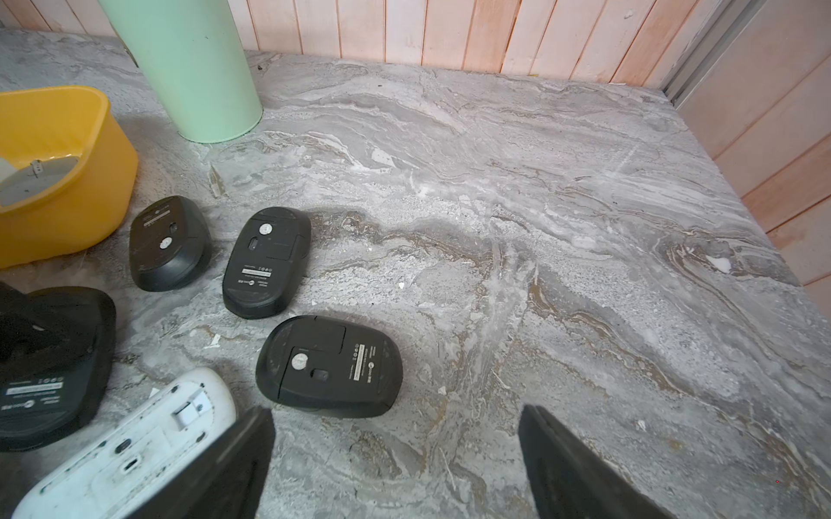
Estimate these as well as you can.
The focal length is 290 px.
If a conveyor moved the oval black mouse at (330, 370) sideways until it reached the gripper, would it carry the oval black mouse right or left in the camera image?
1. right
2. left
1.
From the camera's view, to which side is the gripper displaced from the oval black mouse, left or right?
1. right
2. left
1.
